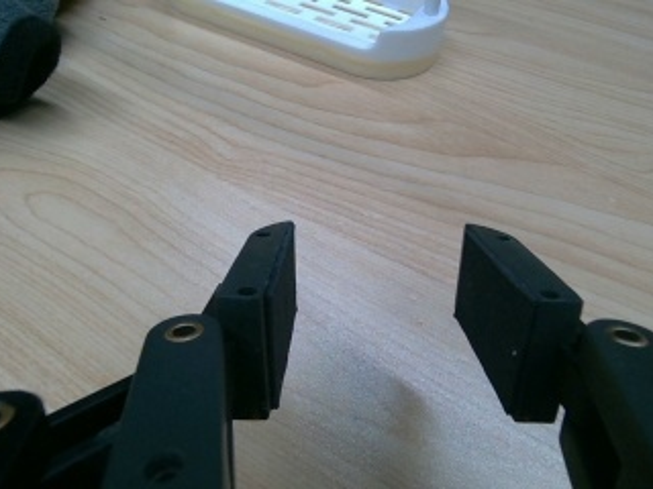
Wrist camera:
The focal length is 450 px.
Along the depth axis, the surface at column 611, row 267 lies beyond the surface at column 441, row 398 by 1.2 in.
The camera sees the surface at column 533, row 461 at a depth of 4.4 in.
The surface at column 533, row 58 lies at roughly 9.5 in from the camera.
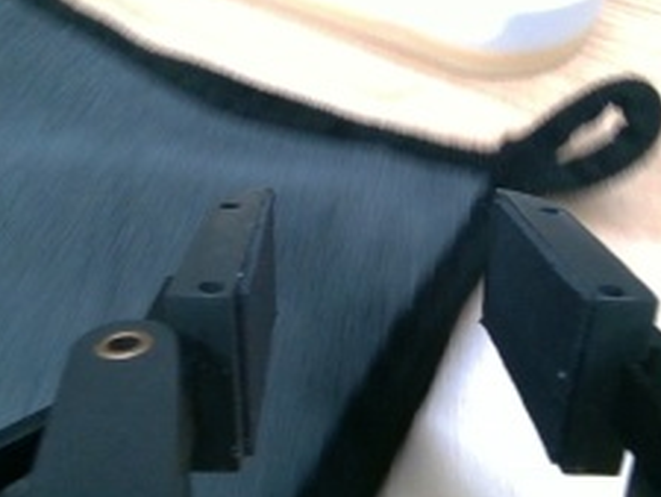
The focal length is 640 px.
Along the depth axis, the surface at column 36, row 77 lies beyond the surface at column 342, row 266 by 1.7 in.
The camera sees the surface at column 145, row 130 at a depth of 6.8 in.
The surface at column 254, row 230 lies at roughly 3.5 in from the camera.
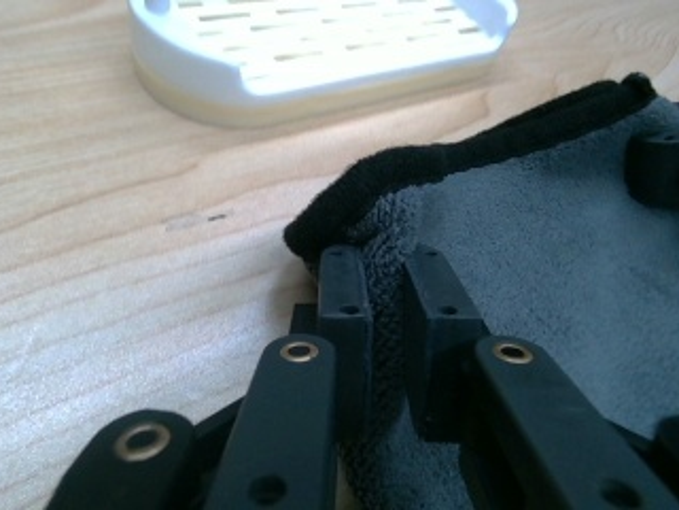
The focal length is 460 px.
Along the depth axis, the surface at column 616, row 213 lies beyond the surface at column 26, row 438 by 2.9 in.
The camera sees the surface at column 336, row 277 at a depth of 3.5 in.
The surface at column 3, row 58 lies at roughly 5.8 in from the camera.
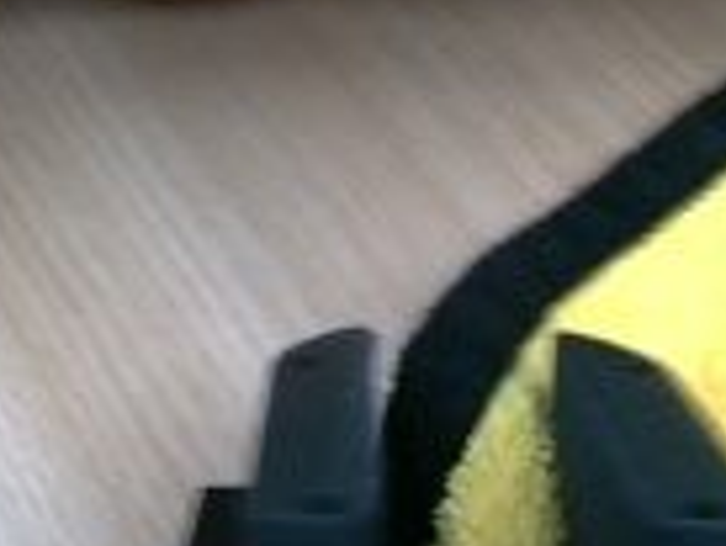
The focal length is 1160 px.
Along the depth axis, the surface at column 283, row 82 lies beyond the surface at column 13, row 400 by 1.0 in.
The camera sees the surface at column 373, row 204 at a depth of 5.5 in.
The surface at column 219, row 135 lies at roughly 5.7 in from the camera.
